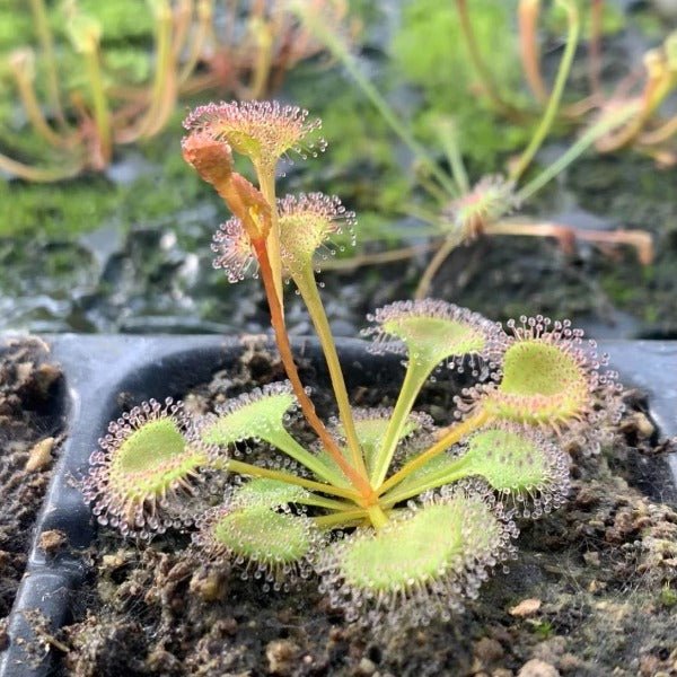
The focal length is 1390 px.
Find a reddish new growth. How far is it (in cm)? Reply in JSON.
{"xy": [257, 129], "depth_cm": 11.8}
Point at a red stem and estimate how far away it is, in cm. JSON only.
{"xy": [297, 379], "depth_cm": 11.9}
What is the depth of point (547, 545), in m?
0.13
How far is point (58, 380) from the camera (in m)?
0.14
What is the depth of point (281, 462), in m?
0.14
